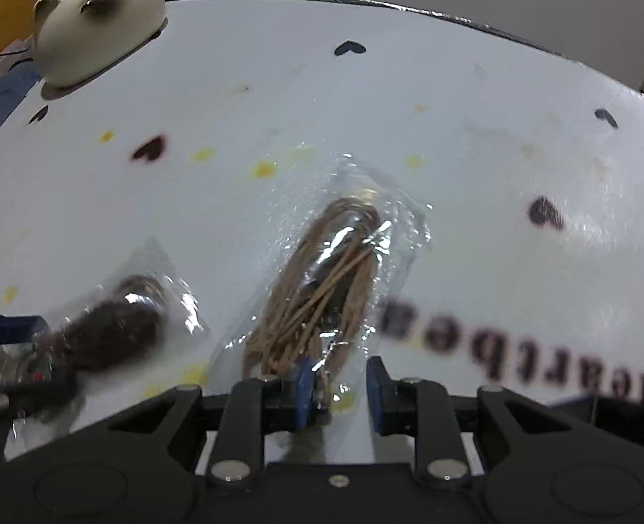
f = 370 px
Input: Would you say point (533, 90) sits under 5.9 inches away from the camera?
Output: no
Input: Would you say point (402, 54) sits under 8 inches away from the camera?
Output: no
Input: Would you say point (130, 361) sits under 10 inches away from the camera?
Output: yes
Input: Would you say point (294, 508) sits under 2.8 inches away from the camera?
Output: yes
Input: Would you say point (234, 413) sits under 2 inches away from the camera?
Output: no
